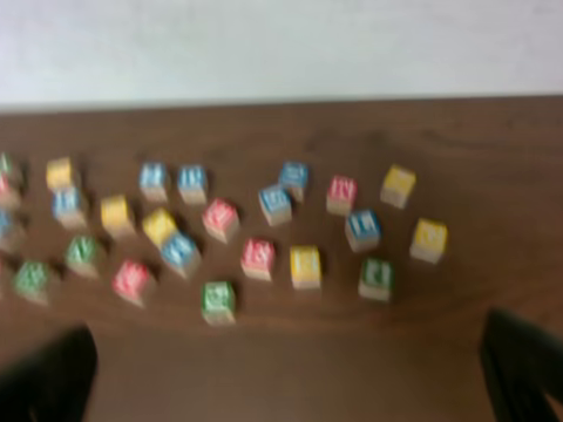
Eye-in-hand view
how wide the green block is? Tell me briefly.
In reality, the green block is 3.5 centimetres wide.
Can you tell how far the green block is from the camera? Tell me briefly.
The green block lies at roughly 38.9 centimetres from the camera.
